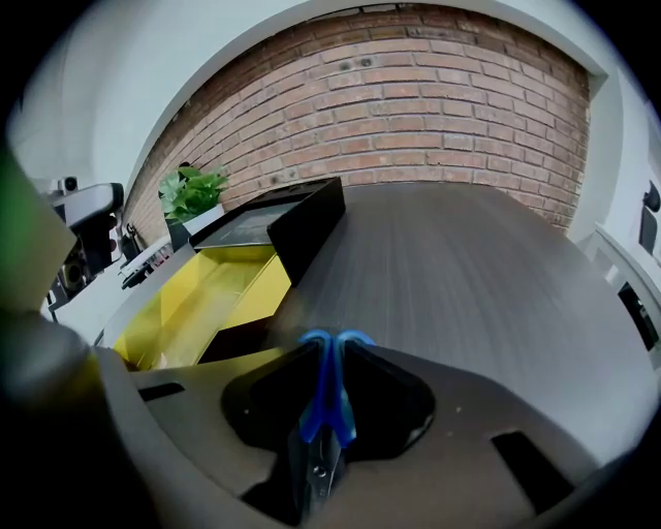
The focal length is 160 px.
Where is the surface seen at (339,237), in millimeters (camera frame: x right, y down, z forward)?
(13, -51, 261)

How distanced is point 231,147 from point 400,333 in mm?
909

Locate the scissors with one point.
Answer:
(328,398)

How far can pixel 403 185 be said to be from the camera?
0.462m

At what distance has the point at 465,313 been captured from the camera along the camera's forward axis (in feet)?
0.370

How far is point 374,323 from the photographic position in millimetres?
130

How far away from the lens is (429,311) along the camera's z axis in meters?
0.125

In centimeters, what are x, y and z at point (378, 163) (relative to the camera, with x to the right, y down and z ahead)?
(16.7, -36.8, 48.1)

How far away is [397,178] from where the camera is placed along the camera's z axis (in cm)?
49.5

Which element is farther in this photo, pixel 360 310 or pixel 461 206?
pixel 461 206

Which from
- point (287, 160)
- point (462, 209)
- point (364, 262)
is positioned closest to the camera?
point (364, 262)

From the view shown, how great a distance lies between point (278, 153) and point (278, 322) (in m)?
0.669

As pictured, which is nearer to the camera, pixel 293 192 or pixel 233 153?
pixel 293 192

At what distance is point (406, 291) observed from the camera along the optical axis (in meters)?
0.148

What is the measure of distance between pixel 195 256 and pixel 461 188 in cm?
70.3

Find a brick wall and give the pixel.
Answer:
[434,115]

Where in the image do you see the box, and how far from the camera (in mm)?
(197, 301), 189 mm

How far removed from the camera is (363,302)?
0.151 m

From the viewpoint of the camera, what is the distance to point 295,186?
325 mm

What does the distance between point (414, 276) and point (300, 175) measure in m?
0.612
